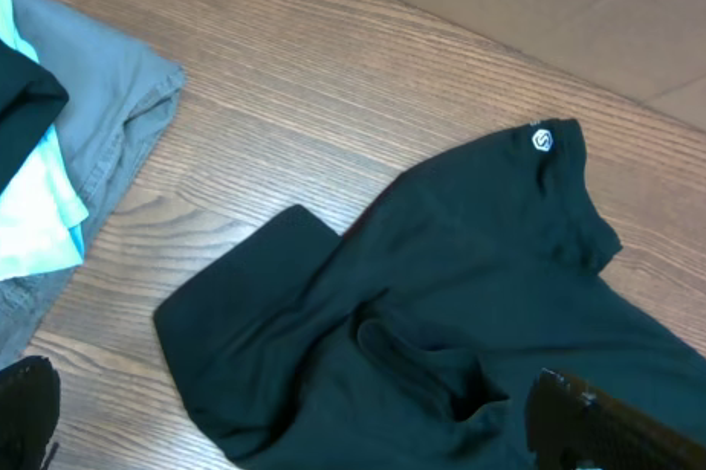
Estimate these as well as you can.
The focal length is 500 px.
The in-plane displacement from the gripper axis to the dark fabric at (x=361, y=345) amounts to 5.0 centimetres right and 19.3 centimetres down.
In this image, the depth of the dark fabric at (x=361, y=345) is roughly 38.7 centimetres.
